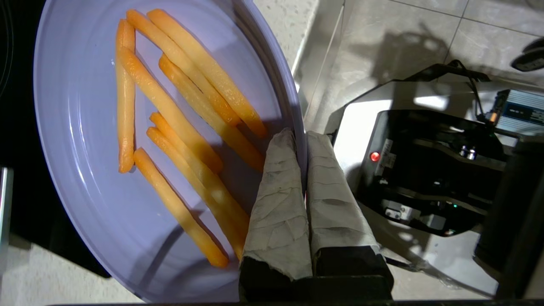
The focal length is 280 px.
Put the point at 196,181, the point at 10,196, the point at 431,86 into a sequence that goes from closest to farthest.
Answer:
the point at 196,181 < the point at 10,196 < the point at 431,86

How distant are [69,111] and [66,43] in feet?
0.15

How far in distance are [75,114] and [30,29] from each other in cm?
13.9

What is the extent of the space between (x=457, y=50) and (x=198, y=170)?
40.22 inches

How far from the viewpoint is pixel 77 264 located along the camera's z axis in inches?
10.54

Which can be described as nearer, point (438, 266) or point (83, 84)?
point (83, 84)

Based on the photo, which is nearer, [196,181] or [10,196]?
[196,181]

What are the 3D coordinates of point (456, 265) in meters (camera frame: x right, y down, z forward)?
(0.503, 0.298, 0.746)

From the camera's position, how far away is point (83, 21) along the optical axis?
6.73 inches

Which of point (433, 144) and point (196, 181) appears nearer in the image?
point (196, 181)

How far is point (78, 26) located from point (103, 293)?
0.24 metres

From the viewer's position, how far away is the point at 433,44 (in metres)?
0.93

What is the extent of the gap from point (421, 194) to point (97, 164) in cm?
78.2

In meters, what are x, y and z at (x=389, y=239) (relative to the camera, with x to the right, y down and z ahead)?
(0.329, 0.235, 0.777)

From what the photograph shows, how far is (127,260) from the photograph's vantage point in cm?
18.7

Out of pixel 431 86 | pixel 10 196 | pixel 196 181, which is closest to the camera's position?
pixel 196 181

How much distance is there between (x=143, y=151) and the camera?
190 millimetres

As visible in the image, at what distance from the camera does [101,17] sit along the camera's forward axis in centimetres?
17.1

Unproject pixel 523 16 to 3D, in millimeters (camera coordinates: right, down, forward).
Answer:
(767, -429, 837)

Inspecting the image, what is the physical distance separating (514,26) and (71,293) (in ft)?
4.04

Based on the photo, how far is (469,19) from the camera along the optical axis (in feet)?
2.83

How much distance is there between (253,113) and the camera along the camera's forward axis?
6.11 inches

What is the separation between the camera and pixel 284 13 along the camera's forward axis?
8.34 inches
